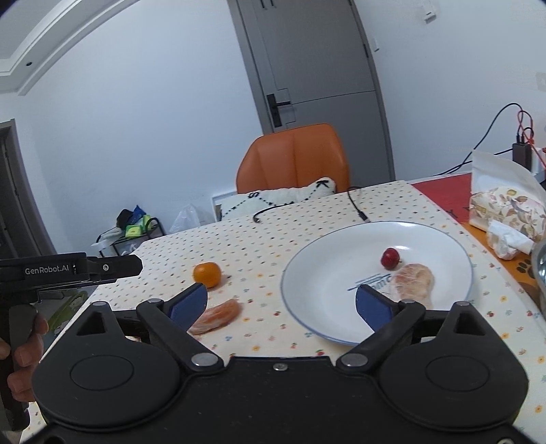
Question: Let me know the depth of the spot at pixel (340,270).
Answer: Roughly 0.31 m.

Question: I want to know how far the spot at pixel (261,58) is from the camera.
Answer: About 1.46 m.

Question: What is the depth value of the spot at pixel (199,142)?
Answer: The camera is 1.71 m from the spot at pixel (199,142).

Question: What is the direct line distance between the spot at pixel (261,58) and the spot at pixel (337,11)?
Answer: Close to 0.68 m.

Question: Out of the spot at pixel (229,83) and the spot at pixel (420,163), which one is the farther away?
Answer: The spot at pixel (229,83) lies farther out.

Question: How far away does the spot at pixel (337,11) sit from the point where this was shot?
Answer: 1.30 m from the camera.

Question: How much distance separates the camera from the spot at pixel (261,77)?
Answer: Estimated at 1.52 m.

